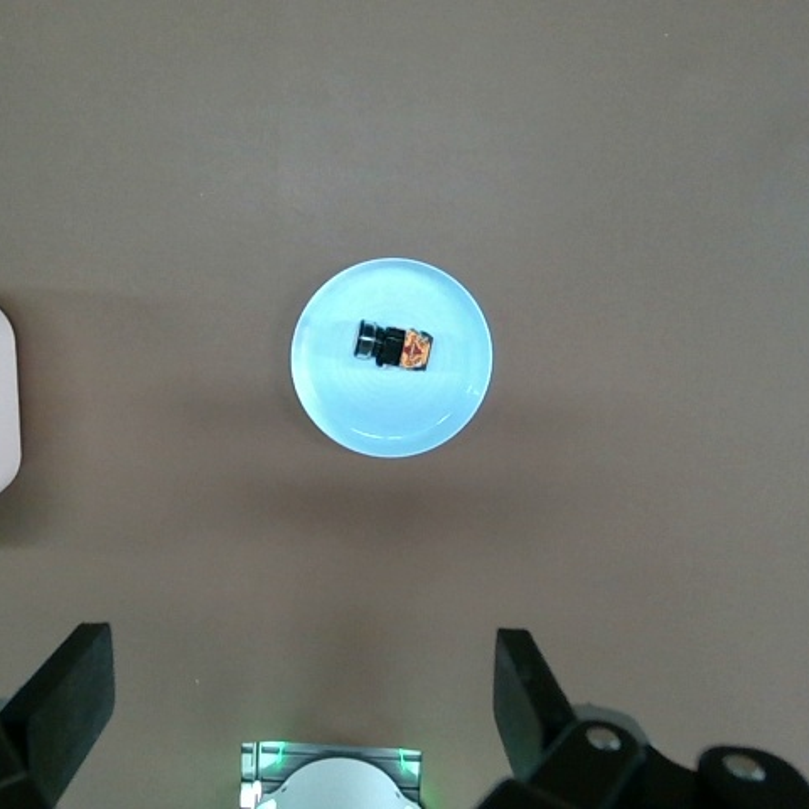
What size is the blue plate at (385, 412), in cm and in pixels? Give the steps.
Physical size: about 18.6 cm
Edge pixels: (391, 258), (391, 457)
Apparent size = 457 - 258 = 199 px
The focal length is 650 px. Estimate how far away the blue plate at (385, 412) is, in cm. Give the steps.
Distance from the camera = focal length * physical size / apparent size = 650 * 18.6 / 199 = 60.8 cm
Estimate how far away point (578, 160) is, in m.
0.58
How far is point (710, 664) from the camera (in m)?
0.69
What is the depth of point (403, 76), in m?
0.57
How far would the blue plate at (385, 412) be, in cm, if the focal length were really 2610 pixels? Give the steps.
Distance from the camera = focal length * physical size / apparent size = 2610 * 18.6 / 199 = 243.9 cm
